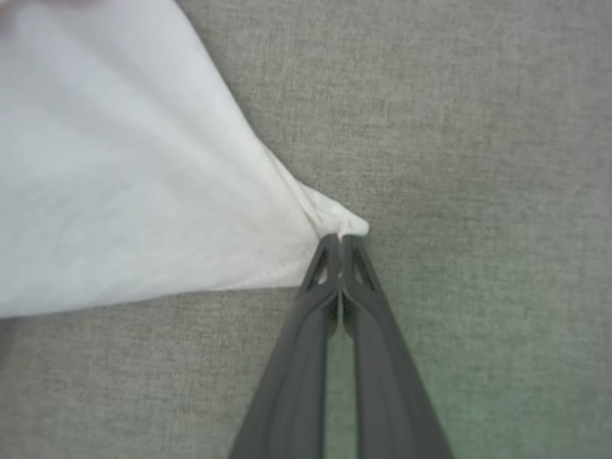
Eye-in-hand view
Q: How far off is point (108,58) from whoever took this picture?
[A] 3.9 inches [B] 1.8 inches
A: A
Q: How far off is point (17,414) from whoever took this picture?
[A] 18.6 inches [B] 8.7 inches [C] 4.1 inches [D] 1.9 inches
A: C
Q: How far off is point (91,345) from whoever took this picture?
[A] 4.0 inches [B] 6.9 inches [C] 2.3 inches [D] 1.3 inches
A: A
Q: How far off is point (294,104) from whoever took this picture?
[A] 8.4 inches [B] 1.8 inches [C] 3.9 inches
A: C
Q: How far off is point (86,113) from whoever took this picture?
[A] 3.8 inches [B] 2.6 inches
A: A
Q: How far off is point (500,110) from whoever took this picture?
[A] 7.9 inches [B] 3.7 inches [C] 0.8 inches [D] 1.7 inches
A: B
